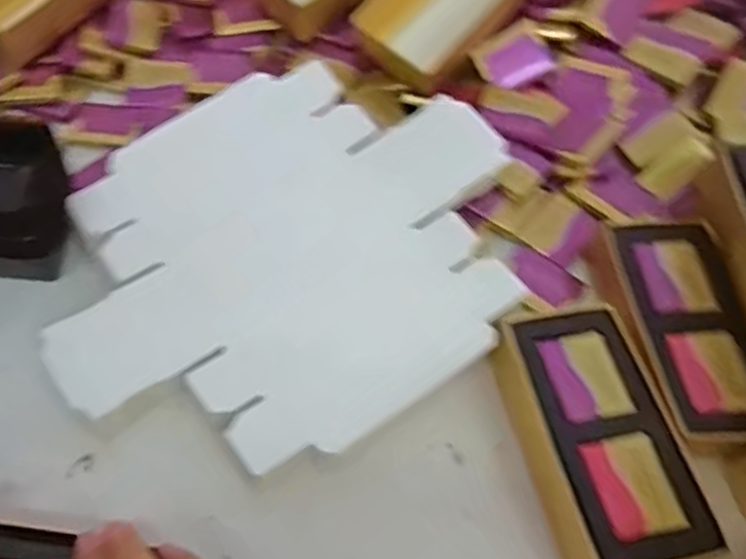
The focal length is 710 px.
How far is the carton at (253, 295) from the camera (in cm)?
35.1
